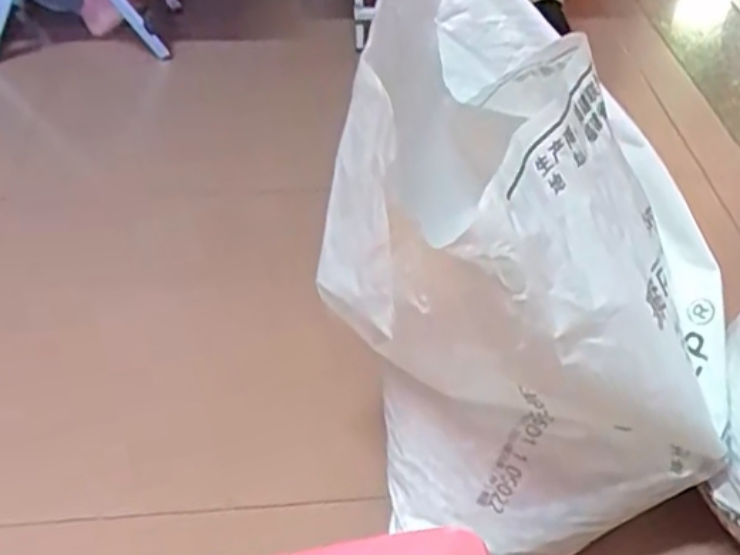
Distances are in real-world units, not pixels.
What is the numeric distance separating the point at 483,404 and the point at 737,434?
0.804 ft

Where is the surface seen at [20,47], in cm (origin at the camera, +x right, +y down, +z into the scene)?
(-64.7, -42.7, 158.3)

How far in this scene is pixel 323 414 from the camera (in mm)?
1124

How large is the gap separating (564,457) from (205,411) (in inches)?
27.97

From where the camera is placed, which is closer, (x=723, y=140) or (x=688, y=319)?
(x=688, y=319)

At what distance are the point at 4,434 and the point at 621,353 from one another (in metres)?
1.374

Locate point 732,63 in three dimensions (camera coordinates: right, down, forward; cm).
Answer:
(78.2, -46.2, 175.2)

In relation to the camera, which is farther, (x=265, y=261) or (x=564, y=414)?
(x=265, y=261)

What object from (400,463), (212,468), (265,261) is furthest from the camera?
(265,261)

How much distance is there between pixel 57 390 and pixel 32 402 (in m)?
0.058

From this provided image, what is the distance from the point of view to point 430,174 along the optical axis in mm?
803

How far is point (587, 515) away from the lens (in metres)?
0.781

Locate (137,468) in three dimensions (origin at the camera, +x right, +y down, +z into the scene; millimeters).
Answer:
(-372, 307, 1355)

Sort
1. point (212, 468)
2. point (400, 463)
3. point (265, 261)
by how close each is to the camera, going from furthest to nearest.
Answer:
point (265, 261)
point (212, 468)
point (400, 463)

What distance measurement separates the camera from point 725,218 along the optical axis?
1363 mm

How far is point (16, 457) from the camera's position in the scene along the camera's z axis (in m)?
1.640

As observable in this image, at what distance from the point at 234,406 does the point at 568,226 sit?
0.832 meters

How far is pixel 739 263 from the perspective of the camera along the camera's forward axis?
50.12 inches

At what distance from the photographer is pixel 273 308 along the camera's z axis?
129.4 centimetres

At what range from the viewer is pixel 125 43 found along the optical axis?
1673mm

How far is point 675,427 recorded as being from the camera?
2.393 ft

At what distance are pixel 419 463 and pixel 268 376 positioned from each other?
0.465 meters
